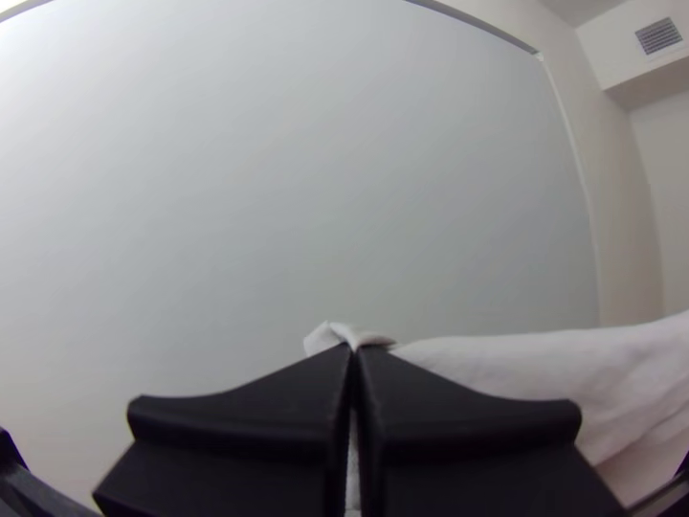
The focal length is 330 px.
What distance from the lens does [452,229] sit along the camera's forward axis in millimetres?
547

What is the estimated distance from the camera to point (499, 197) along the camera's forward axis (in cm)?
60.4

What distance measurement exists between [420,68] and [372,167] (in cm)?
26.2

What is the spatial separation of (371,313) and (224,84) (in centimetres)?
40.9

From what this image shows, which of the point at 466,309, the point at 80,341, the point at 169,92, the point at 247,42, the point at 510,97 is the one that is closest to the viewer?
the point at 80,341

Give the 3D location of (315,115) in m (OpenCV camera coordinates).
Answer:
(-0.045, -0.219, 0.472)

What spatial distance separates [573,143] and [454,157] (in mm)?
552

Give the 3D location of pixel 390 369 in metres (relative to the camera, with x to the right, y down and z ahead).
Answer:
(0.011, 0.025, 0.072)

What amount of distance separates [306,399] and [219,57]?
0.535m

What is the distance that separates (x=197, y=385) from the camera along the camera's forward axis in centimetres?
37.3

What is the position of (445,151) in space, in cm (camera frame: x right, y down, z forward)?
(18.3, -19.5, 56.0)

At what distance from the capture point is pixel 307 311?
1.447ft

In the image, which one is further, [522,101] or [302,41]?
[522,101]

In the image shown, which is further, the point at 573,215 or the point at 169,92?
the point at 573,215

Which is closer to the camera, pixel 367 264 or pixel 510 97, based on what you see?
pixel 367 264

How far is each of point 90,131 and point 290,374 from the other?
49.1cm

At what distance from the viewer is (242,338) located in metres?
0.404

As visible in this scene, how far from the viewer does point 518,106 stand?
676mm

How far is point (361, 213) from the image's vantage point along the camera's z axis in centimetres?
48.5

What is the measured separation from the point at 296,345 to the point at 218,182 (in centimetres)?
24.2

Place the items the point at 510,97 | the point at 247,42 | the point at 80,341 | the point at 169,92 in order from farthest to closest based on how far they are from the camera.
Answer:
1. the point at 510,97
2. the point at 247,42
3. the point at 169,92
4. the point at 80,341

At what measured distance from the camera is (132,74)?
0.368 m

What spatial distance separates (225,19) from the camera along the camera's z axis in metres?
0.427
